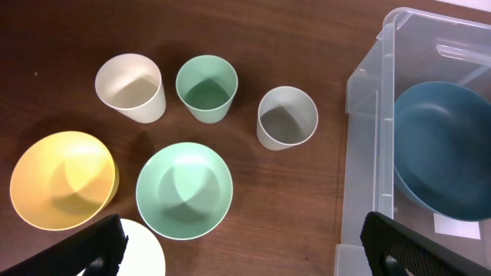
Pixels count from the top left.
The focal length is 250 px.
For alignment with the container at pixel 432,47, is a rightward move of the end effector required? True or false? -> true
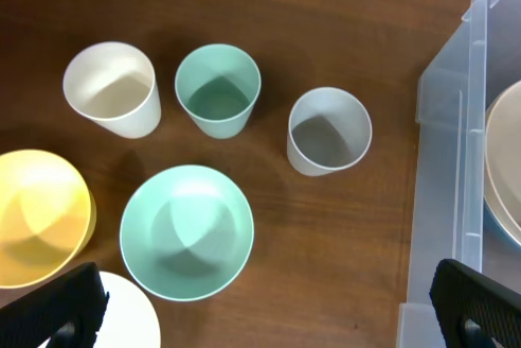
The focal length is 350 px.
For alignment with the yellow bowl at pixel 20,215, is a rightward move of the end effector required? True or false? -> false
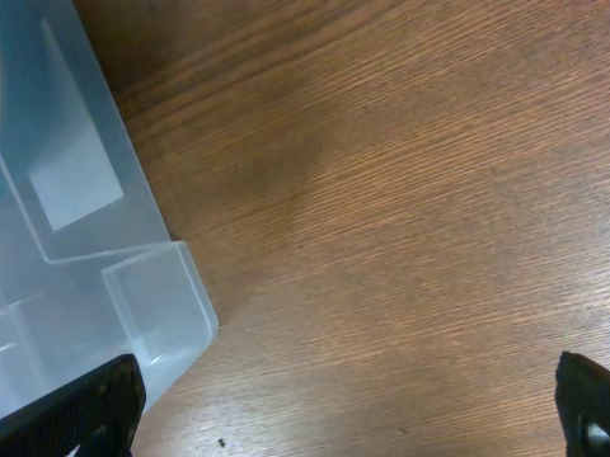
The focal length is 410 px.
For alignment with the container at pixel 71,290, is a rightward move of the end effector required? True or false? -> false
